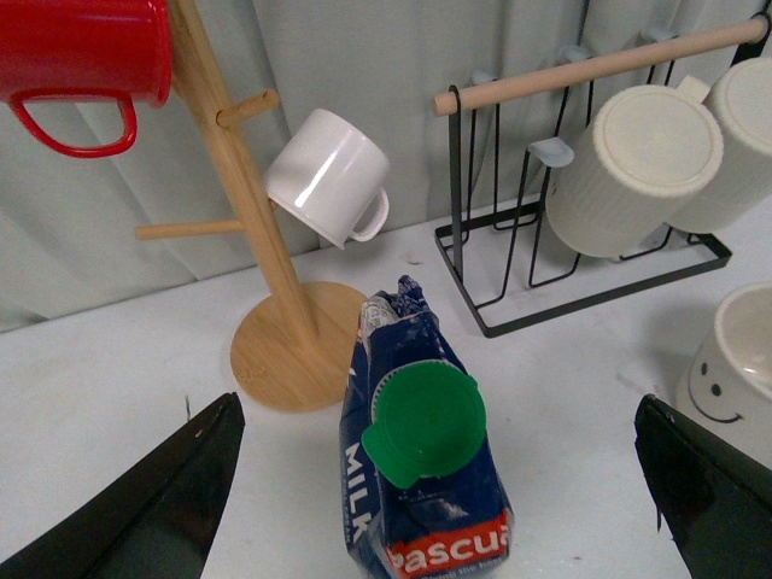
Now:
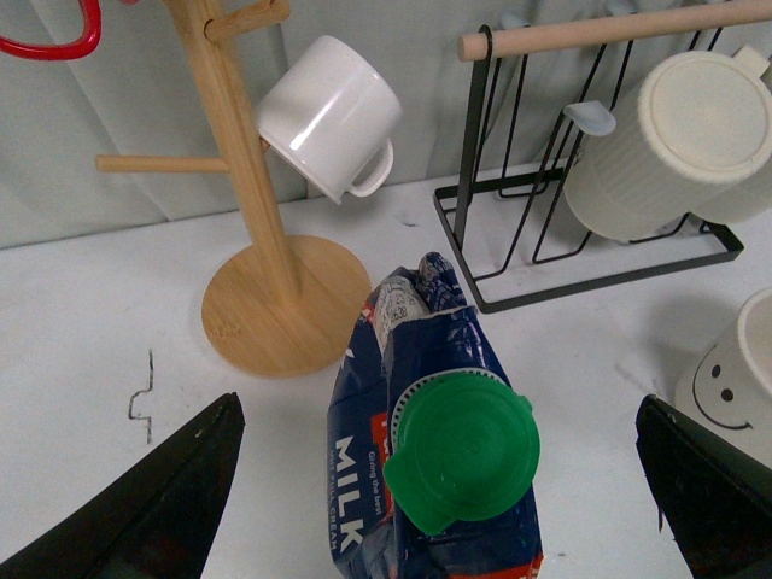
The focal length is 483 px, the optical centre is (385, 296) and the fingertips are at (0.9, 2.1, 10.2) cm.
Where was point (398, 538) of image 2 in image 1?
[384, 500]
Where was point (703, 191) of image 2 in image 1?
[665, 205]
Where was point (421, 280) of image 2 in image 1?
[395, 298]
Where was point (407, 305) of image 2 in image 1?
[380, 317]
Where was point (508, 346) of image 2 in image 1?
[514, 366]
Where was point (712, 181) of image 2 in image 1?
[668, 195]
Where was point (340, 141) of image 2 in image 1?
[338, 195]
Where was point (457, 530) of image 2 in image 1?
[430, 490]
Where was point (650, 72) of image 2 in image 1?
[601, 108]
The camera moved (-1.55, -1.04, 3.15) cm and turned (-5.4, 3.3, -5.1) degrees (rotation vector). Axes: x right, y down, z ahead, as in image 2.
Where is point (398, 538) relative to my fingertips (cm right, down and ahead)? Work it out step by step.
Same point in image 1: (384, 500)
Lens distortion: small
With the camera's turn undone = (384, 500) rotated by (5.4, -3.3, 5.1) degrees = (341, 447)
Parallax in y = 447 - 538 = -91 px
Pixels from centre = 447 - 296 = 151 px
Depth = (focal length * move down - pixels from centre * move ahead) / parallax = (483 * (-1.04) - 151 * 3.15) / (-91) = (-502.32 - 475.65) / (-91) = -977.97 / (-91) = 10.7 cm
Right of the camera = (x - centre x) * depth / focal length = (398 - 385) * 10.7 / 483 = 0.3 cm
Down from the camera = (y - centre y) * depth / focal length = (538 - 296) * 10.7 / 483 = 5.4 cm
Offset = (right, down, depth) - fingertips = (0.3, 5.4, 10.7) - (0.9, 2.1, 10.2) = (-0.6, 3.3, 0.5) cm
Would closing now pinch that exact spot? no
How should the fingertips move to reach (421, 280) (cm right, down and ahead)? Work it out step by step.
Same point in image 1: (395, 298)
Lens distortion: small
With the camera's turn undone = (395, 298) rotated by (5.4, -3.3, 5.1) degrees = (369, 252)
Parallax in x = 369 - 421 = -52 px
Pixels from centre = 369 - 385 = -16 px
Depth = (focal length * move right - pixels from centre * move ahead) / parallax = (483 * (-1.55) - (-16) * 3.15) / (-52) = (-748.65 - (-50.4)) / (-52) = -698.25 / (-52) = 13.4 cm
Right of the camera = (x - centre x) * depth / focal length = (421 - 385) * 13.4 / 483 = 1.0 cm
Down from the camera = (y - centre y) * depth / focal length = (280 - 296) * 13.4 / 483 = -0.4 cm
Offset = (right, down, depth) - fingertips = (1.0, -0.4, 13.4) - (0.9, 2.1, 10.2) = (0.1, -2.5, 3.2) cm
Would closing now pinch that exact spot? no
